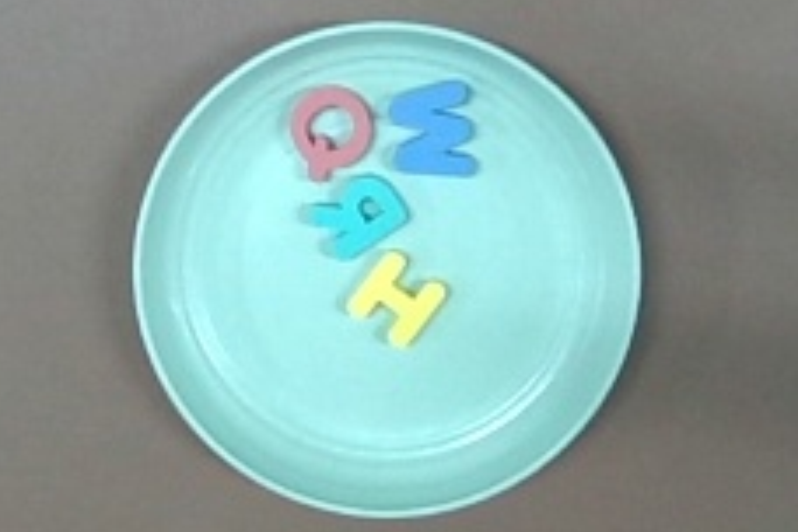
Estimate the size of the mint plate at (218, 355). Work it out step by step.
True size ≈ 20.1 cm
Edge pixels: (134, 269), (642, 269)
Size in the image = 642 - 134 = 508 px
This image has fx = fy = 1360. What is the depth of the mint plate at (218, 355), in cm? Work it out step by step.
Depth = focal length * true size / size in the image = 1360 * 20.1 / 508 = 53.8 cm
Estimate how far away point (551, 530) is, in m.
0.578
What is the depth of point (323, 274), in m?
0.559
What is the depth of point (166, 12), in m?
0.548
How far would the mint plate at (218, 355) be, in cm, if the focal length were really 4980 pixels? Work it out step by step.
Depth = focal length * true size / size in the image = 4980 * 20.1 / 508 = 197.0 cm
